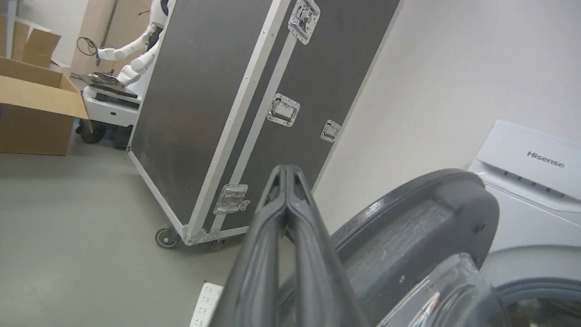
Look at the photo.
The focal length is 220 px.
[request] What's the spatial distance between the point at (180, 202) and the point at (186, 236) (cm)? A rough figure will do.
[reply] 15 cm
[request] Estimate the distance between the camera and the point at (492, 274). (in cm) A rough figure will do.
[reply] 42 cm
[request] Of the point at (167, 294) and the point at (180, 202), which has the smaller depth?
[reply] the point at (167, 294)
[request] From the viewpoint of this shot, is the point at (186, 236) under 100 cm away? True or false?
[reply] true
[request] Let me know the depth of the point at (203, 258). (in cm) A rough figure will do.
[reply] 98 cm
